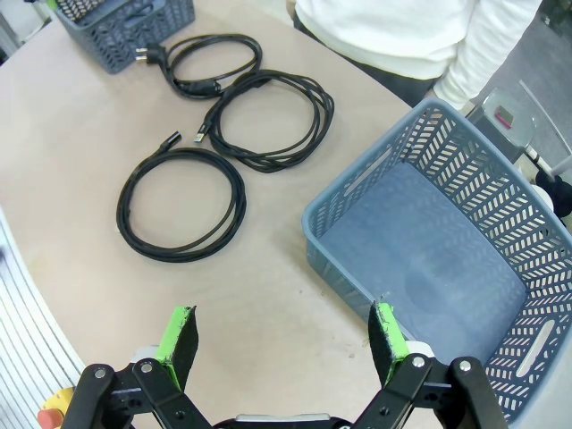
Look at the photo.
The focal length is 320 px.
Q: If I drew a straight line from pixel column 268, row 82 to pixel column 502, row 189, how long would it be?
(1) 36.5 centimeters
(2) 61.4 centimeters
A: (1) 36.5 centimeters
Q: Say which is nearer to the lens: pixel column 506, row 83 or pixel column 90, row 327.
(1) pixel column 90, row 327
(2) pixel column 506, row 83
A: (1) pixel column 90, row 327
Q: depth of pixel column 118, row 306
(1) 36.4 centimeters
(2) 60.8 centimeters
A: (1) 36.4 centimeters
Q: how far away is pixel column 244, row 208 from pixel column 69, row 181
(1) 28.5 centimeters
(2) 54.1 centimeters
A: (1) 28.5 centimeters
Q: What distance separates pixel column 69, row 181 from the camera?
(1) 41.7 centimeters
(2) 69.1 centimeters
A: (1) 41.7 centimeters
Q: I need to know if pixel column 268, row 82 is closer than 100 centimeters to the camera.
(1) No
(2) Yes
A: (2) Yes
Q: Tell me how far into the scene pixel column 244, row 208 sits, measured from the camera.
(1) 76.4 centimeters
(2) 20.8 centimeters
(3) 10.9 centimeters
(4) 39.9 centimeters
A: (4) 39.9 centimeters
